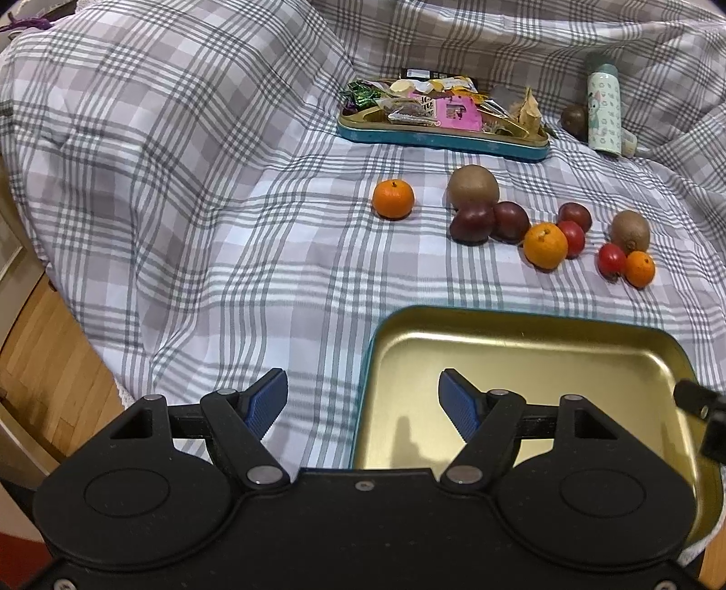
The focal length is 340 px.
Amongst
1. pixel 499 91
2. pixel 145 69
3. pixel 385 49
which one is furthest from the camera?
pixel 385 49

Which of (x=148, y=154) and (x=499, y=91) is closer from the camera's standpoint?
(x=148, y=154)

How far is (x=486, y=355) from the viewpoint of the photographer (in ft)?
0.847

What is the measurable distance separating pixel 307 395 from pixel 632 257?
34.4 centimetres

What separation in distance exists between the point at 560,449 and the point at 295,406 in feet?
0.681

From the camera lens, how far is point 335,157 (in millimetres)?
406

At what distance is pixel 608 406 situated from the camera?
22.5 cm

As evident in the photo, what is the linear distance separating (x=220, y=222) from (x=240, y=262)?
6.8 centimetres

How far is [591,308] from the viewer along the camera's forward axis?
0.855 ft

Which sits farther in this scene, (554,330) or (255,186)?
(255,186)

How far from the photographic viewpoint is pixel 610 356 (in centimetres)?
25.2

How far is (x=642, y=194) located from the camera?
0.384 m

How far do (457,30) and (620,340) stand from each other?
49.5 centimetres

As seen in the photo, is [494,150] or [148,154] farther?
[494,150]

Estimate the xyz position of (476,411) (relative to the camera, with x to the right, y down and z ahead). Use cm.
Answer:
(3.6, 3.7, 10.1)

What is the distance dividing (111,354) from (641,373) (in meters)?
0.541

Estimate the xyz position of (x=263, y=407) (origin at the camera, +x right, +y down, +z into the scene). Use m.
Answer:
(-0.036, 0.040, 0.111)

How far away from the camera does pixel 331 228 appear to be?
32.3 centimetres

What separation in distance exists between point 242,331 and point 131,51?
1.091 ft

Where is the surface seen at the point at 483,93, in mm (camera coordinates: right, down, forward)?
(198, -341, 474)

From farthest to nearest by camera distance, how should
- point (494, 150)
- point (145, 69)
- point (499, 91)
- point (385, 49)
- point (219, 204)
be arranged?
point (385, 49) → point (499, 91) → point (494, 150) → point (219, 204) → point (145, 69)

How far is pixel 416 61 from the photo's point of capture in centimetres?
49.9

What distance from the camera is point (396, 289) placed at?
27.7 centimetres
